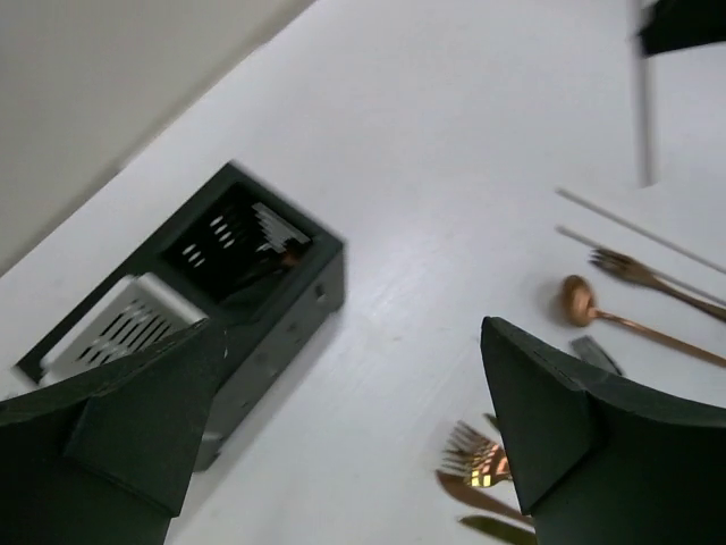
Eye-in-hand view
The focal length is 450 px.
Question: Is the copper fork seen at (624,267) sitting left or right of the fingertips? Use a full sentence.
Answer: To center on the copper fork seen at (624,267), the arm must translate right.

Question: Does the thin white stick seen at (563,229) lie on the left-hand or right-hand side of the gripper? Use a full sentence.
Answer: In the photo, the thin white stick seen at (563,229) is found to the right of the gripper.

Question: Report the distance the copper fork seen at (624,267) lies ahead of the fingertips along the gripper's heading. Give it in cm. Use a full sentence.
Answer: Depth-wise, along the approach, the copper fork seen at (624,267) lies in front of the fingers by 20.2 centimetres.

